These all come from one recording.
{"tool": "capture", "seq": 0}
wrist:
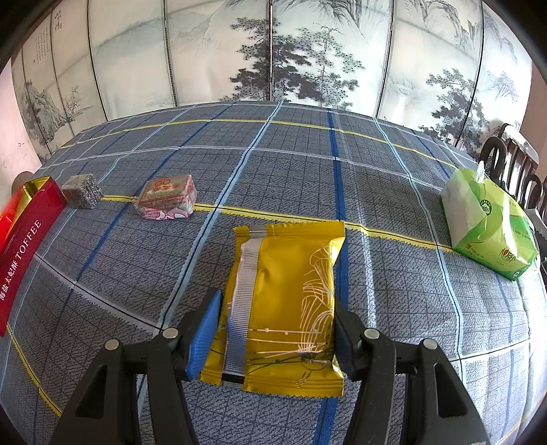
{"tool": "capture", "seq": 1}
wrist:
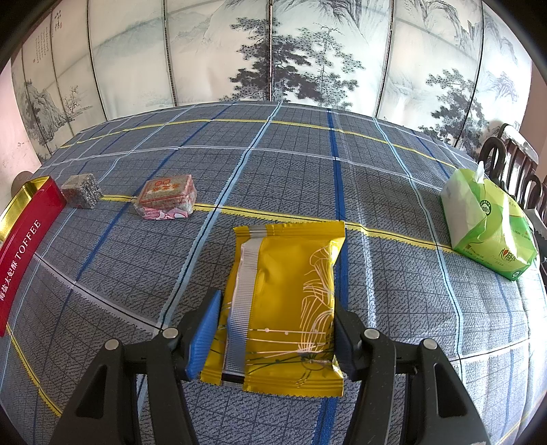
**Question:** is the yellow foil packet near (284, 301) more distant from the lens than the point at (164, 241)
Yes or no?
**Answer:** No

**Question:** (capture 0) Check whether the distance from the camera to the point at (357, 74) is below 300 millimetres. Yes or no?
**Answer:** No

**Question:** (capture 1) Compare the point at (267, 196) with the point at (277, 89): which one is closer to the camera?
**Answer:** point at (267, 196)

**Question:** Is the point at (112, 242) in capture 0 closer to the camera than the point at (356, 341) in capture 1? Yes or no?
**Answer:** No

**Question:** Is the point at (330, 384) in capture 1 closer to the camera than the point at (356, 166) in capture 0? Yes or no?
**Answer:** Yes

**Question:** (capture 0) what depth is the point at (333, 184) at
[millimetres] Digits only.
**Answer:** 199

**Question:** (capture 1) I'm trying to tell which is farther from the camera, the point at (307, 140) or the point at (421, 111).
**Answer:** point at (421, 111)

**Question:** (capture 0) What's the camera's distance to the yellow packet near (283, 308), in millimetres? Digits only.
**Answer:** 97

